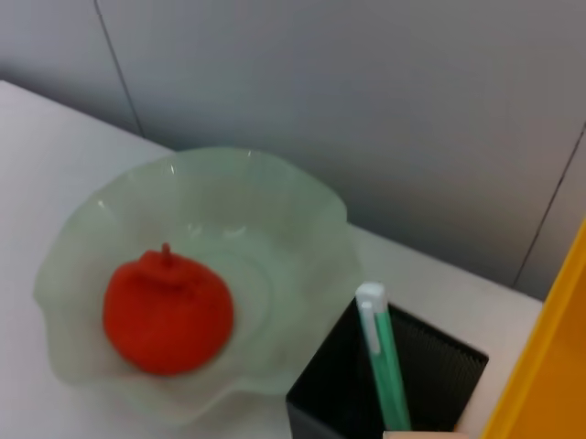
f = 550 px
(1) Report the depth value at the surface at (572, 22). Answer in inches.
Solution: 11.8 inches.
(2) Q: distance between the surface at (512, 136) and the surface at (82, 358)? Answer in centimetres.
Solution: 31.2 centimetres.
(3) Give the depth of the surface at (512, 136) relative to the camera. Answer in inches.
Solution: 14.7 inches.
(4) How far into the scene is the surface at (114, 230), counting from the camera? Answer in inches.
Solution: 16.6 inches.
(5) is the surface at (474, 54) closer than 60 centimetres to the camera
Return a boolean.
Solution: True
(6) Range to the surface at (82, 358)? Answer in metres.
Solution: 0.346 metres.
